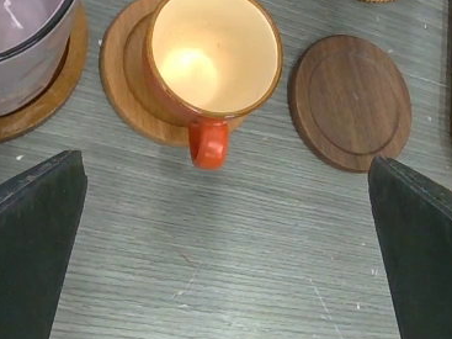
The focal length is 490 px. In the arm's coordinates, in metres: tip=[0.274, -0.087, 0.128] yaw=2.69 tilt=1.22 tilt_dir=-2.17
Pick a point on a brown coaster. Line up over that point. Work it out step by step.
Brown coaster: pixel (349, 95)
Going straight down, the gripper lands at: (142, 202)
Error right in the picture: about 0.124 m
Error up in the picture: about 0.072 m
Picture right, in the arm's axes = (cos(yaw), sin(yaw)) = (cos(2.69), sin(2.69)) = (-0.900, 0.436)
Picture up, in the arm's axes = (-sin(yaw), cos(yaw)) = (-0.436, -0.900)
Move = error right * picture right + error up * picture up = 0.124 * (-0.900, 0.436) + 0.072 * (-0.436, -0.900) = (-0.143, -0.011) m
Target = tip + move = (0.274, -0.087) + (-0.143, -0.011) = (0.131, -0.098) m
Length of the move = sqrt((-0.143)^2 + (-0.011)^2) = 0.143 m
Lined up before moving (within 0.02 m)? 0.143 >= 0.02, so no
